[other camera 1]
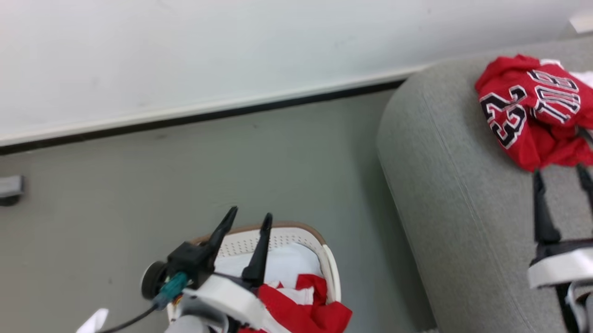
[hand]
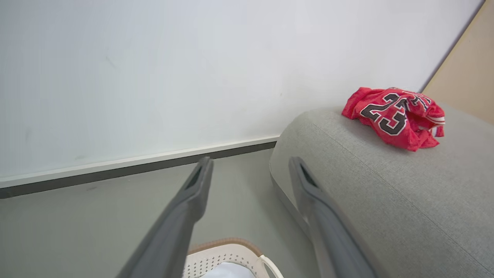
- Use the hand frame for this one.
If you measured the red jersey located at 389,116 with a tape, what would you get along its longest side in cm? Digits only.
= 22.7
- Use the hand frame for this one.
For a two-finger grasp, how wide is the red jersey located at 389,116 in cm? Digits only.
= 11.5
